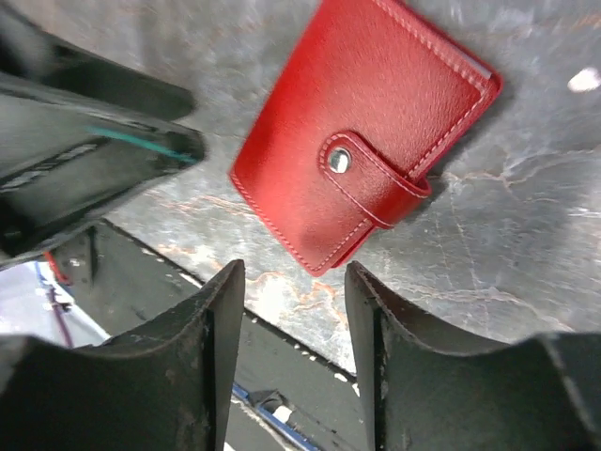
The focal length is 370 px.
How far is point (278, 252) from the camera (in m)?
0.202
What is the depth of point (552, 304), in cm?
13.0
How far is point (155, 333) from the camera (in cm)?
8.1
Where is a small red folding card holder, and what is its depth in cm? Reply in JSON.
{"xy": [377, 93], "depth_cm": 13.3}
